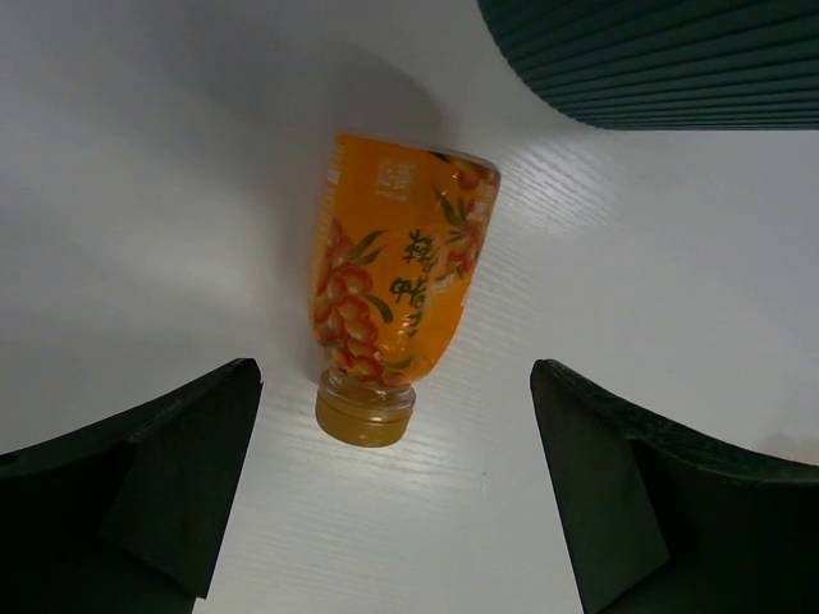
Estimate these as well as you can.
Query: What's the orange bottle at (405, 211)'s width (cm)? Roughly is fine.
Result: 6
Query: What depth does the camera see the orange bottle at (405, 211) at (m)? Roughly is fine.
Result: 0.16
